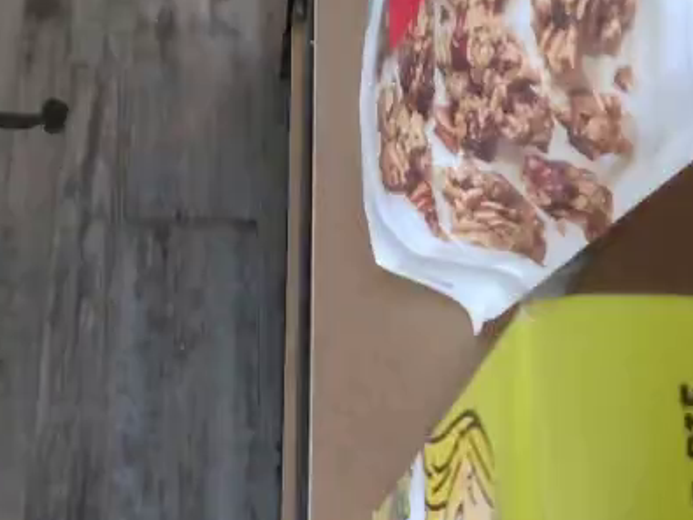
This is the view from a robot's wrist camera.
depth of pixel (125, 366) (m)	1.034
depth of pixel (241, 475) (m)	0.998
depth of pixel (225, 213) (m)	1.109
